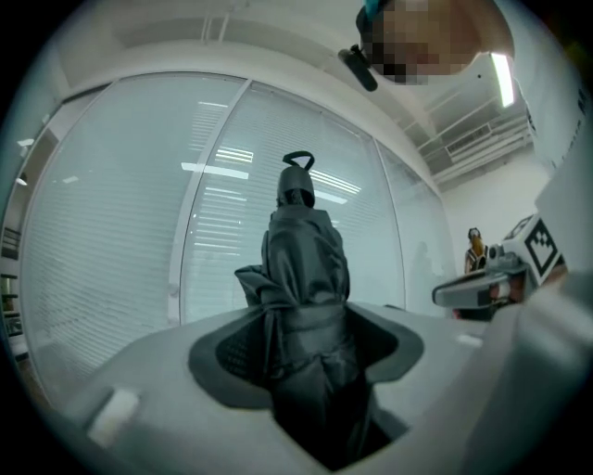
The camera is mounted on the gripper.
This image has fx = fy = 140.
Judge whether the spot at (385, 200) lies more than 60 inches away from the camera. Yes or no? No
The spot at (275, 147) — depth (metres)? 0.652 metres
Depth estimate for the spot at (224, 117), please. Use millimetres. 540 millimetres
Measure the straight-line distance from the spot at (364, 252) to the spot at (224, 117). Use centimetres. 105.7 centimetres
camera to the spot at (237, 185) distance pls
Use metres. 0.525 metres
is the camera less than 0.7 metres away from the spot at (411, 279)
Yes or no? No
